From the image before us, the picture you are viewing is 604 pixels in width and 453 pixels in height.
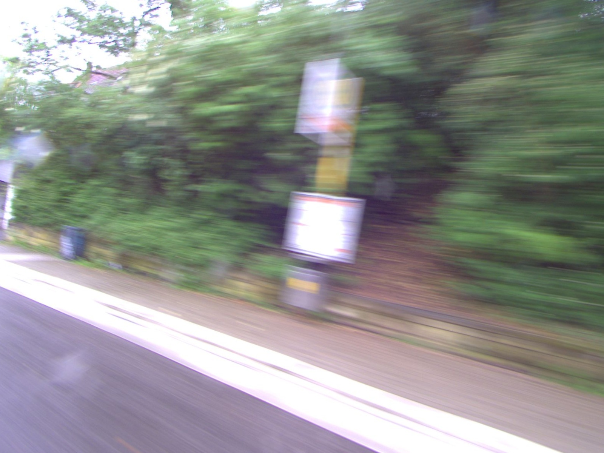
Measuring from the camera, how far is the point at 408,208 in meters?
7.56

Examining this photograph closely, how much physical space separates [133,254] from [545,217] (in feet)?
25.5

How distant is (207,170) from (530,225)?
6.64 meters

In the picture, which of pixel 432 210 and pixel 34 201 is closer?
pixel 432 210

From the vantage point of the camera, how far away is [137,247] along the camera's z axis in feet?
26.2

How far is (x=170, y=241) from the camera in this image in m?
7.50

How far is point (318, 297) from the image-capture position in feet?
17.9

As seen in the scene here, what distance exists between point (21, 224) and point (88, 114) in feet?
16.8

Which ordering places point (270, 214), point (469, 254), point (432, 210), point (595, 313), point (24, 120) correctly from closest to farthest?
point (595, 313) → point (469, 254) → point (432, 210) → point (270, 214) → point (24, 120)

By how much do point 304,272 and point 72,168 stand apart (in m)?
8.01

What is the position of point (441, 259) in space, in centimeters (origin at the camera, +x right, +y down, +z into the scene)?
(233, 54, 616)

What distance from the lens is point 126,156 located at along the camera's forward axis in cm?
1014

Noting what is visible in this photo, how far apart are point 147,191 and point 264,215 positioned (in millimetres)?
3424

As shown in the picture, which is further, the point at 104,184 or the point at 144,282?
the point at 104,184

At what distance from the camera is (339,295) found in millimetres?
5582

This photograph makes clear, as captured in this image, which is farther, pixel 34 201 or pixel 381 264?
pixel 34 201

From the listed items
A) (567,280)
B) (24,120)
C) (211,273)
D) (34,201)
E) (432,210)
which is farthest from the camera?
(34,201)

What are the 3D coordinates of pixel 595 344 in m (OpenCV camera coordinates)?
(3.18, 1.23, 3.98)

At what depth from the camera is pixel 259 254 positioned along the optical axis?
714 cm

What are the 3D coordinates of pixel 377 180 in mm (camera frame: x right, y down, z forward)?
(1687, -984, 8301)

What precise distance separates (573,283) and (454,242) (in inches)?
61.3

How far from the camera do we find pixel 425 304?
521cm

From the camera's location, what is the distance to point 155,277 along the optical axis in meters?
7.65
